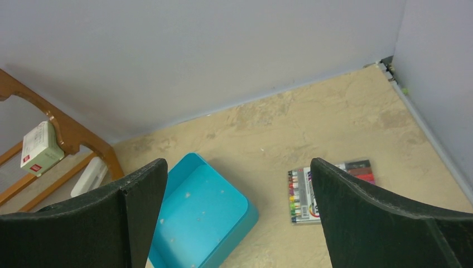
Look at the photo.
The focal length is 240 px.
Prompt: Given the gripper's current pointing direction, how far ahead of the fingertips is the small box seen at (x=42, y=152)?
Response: The small box seen at (x=42, y=152) is 0.160 m ahead.

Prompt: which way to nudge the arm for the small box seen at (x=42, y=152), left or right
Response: Left for the small box seen at (x=42, y=152).

